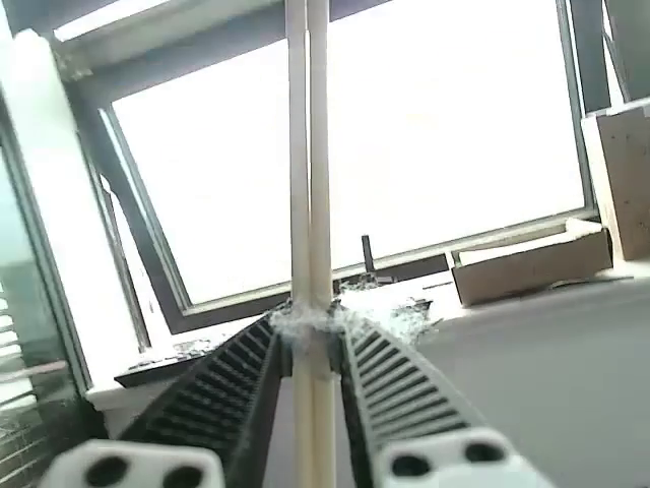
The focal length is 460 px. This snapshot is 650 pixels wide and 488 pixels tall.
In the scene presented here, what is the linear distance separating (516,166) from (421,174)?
16.9 cm

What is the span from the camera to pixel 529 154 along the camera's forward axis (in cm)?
84.4

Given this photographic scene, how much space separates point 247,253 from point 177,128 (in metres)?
0.279

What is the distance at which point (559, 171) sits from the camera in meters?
0.837

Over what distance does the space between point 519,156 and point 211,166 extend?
0.580m

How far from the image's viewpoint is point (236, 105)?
0.881 metres

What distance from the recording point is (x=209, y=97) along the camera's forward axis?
0.883m

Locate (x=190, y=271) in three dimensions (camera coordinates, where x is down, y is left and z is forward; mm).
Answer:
(68, 256, 936)

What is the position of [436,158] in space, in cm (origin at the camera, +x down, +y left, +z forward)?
(-15.1, -22.6, 87.4)

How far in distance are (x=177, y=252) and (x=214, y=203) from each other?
0.128 metres

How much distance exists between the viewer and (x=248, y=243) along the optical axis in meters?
0.914

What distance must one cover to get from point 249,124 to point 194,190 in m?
0.170

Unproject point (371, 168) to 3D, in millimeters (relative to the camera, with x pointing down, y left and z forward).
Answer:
(-135, -105, 889)

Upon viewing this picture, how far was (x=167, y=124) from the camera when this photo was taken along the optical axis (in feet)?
2.965

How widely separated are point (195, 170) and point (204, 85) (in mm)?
160

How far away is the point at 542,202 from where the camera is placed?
85.1 centimetres

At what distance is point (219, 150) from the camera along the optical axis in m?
0.900

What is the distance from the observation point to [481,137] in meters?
0.856
